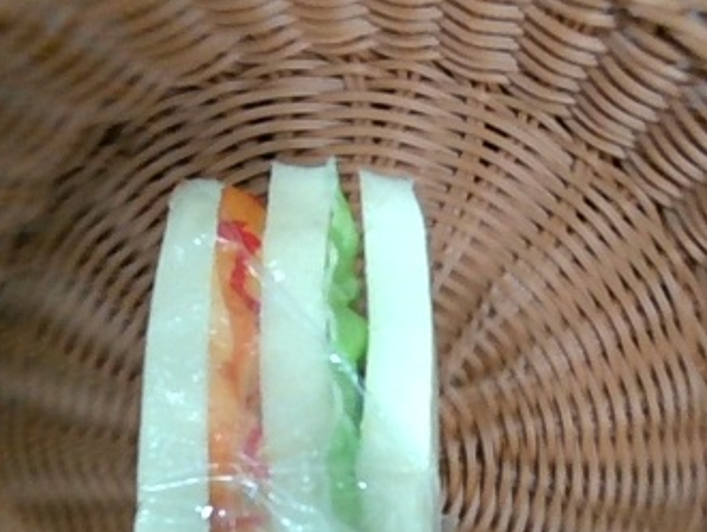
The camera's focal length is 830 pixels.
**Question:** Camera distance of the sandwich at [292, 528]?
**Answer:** about 11.7 centimeters

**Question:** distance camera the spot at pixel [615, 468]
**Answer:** about 23.2 centimeters

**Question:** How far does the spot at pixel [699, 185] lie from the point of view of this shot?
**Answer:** about 20.9 centimeters

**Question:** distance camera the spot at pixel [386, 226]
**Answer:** about 15.0 centimeters

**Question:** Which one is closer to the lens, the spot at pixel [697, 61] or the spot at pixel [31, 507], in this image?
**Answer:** the spot at pixel [697, 61]

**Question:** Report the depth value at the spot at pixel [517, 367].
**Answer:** about 23.1 centimeters

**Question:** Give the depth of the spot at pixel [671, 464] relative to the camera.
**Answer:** about 23.1 centimeters

